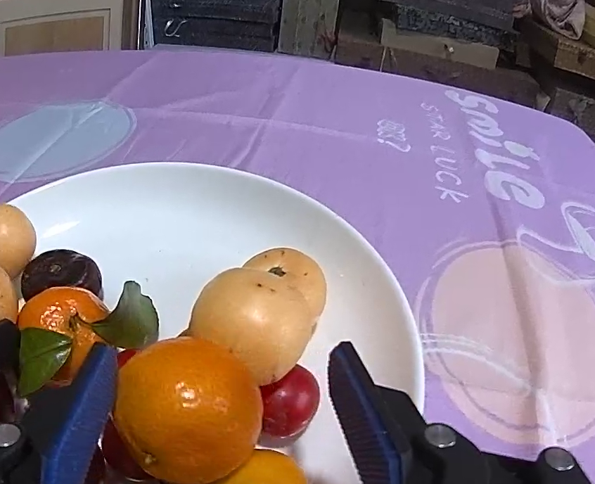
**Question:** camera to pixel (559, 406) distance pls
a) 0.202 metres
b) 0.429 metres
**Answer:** a) 0.202 metres

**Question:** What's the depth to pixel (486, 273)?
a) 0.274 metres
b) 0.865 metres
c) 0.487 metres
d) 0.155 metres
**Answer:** a) 0.274 metres

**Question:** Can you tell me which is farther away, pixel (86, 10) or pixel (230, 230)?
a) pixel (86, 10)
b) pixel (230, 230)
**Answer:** a) pixel (86, 10)

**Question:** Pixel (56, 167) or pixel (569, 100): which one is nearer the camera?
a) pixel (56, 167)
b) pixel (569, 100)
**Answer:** a) pixel (56, 167)

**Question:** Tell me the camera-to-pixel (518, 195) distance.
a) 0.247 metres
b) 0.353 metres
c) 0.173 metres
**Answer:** b) 0.353 metres

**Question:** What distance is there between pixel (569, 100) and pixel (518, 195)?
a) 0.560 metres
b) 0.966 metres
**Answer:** b) 0.966 metres

